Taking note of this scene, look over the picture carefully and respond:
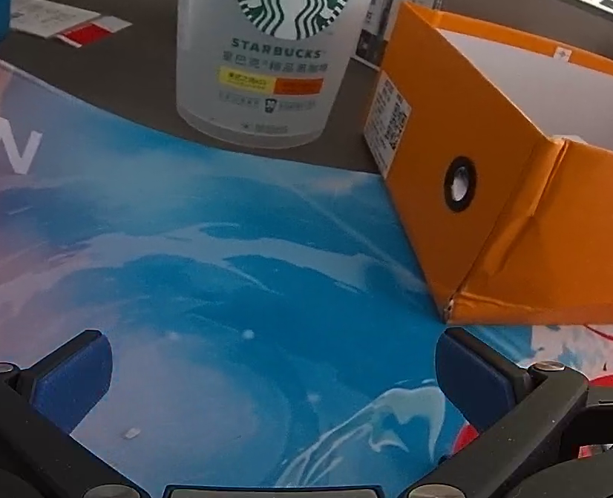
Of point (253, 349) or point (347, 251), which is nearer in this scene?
point (253, 349)

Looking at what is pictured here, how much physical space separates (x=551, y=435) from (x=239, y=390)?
146 mm

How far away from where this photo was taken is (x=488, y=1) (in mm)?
518

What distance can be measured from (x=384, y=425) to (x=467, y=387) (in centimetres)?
9.3

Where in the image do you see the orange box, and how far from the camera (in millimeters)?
(608,224), 225 millimeters

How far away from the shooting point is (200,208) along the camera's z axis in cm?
28.8

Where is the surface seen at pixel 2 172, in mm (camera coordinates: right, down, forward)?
(-165, -39, 267)

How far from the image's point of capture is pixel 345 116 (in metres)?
0.423

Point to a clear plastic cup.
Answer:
(282, 16)

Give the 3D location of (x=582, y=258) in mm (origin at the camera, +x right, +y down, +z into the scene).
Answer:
(129, 7, 236)

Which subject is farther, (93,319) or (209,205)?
(209,205)

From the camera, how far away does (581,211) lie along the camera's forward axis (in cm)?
21.9

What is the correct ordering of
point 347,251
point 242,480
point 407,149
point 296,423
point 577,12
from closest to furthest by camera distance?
point 242,480
point 296,423
point 347,251
point 407,149
point 577,12

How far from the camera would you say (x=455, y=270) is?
252 millimetres

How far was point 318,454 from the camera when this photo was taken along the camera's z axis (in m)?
0.191

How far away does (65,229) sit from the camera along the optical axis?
24.9 cm

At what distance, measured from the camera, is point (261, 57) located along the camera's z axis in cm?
31.2

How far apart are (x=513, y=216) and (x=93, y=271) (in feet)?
0.599

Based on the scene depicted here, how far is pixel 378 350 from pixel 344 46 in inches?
7.70
